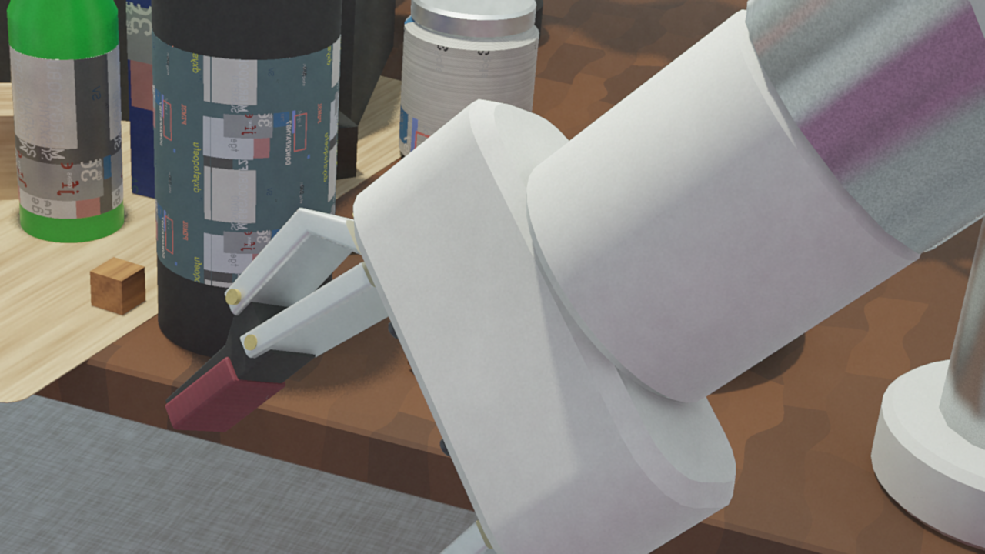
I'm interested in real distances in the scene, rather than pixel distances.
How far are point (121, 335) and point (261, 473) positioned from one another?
1.04 metres

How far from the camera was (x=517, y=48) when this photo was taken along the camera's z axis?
0.98 meters

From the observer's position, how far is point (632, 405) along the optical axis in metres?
0.37

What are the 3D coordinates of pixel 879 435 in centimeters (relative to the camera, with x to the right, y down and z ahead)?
(17.6, 7.2, 73.6)

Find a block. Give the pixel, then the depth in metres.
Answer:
[118,285], 0.816 metres

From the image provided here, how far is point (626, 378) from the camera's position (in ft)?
1.22

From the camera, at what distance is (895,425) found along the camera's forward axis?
0.72 metres

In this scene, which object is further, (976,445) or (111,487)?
(111,487)

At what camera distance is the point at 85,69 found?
85.0 centimetres

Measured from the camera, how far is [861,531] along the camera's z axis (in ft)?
2.31

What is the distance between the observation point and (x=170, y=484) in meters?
1.79

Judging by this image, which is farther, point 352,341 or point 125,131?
point 125,131

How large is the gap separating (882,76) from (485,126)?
0.11 metres

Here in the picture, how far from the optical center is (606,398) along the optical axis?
36.8 cm

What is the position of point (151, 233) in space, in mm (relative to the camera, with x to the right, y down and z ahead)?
(-191, -24, 909)

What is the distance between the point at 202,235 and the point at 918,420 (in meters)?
0.34

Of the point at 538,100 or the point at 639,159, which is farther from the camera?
the point at 538,100

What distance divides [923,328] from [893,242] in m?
0.55
